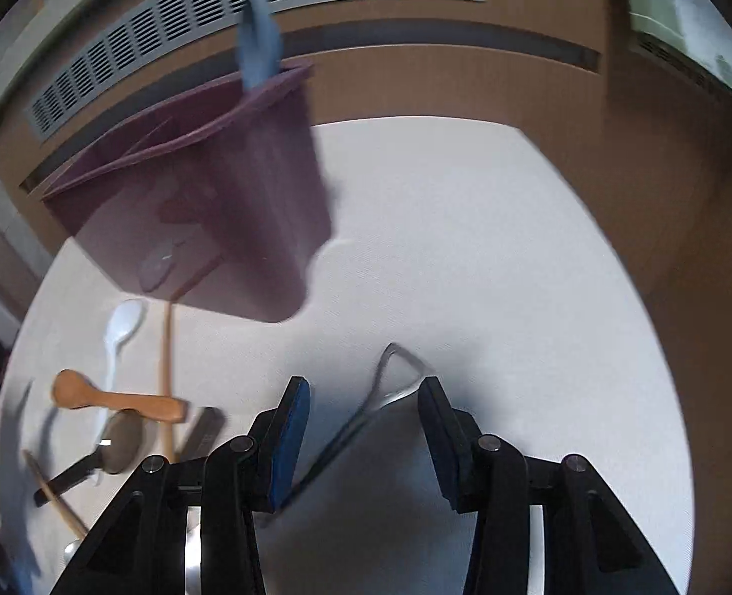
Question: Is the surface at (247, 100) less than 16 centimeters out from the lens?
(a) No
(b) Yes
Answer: b

